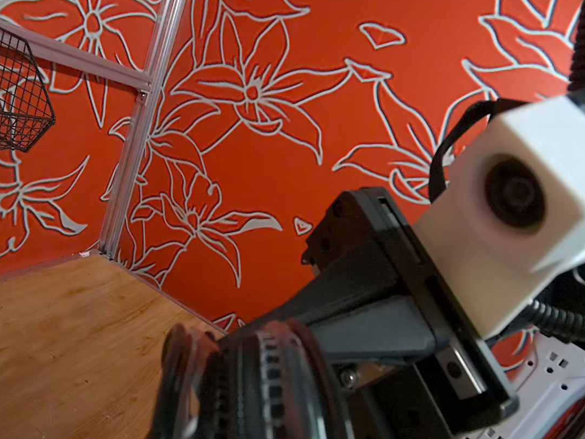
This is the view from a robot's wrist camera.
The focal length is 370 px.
Which one is closer to the lens, the spot at pixel <515, 227> or the spot at pixel <103, 308>, in this image?
Answer:
the spot at pixel <515, 227>
Find the distance between the spot at pixel <490, 279> and the camera.
Answer:
5.3 inches
Estimate the distance from the camera to the spot at pixel <56, 359>.
Answer:
19.8 inches
Give an estimate of the distance between the spot at pixel <103, 308> and the spot at pixel <143, 84>.
Answer:
18.2 inches
